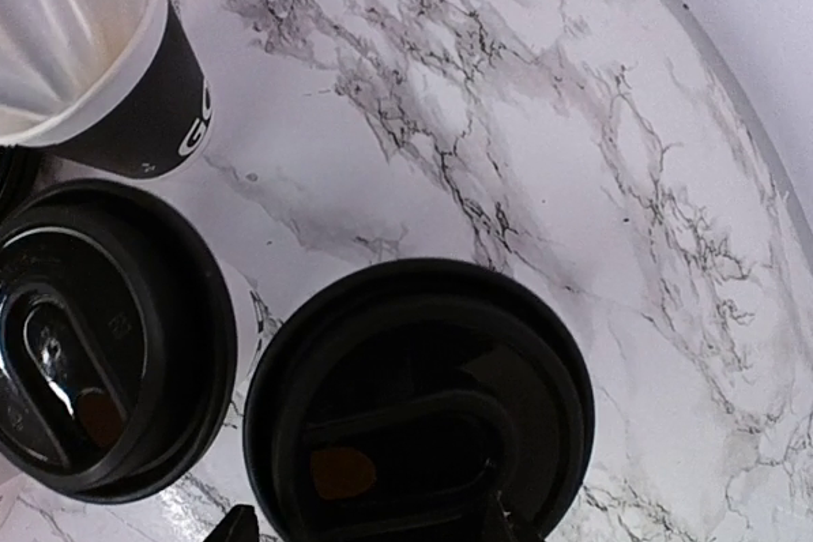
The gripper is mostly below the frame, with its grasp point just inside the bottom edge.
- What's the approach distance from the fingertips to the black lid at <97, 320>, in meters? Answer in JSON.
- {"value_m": 0.022}
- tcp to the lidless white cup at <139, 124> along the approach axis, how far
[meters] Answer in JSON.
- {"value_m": 0.099}
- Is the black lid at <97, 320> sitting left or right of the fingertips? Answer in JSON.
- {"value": "left"}
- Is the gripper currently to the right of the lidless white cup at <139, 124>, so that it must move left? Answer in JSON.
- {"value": true}
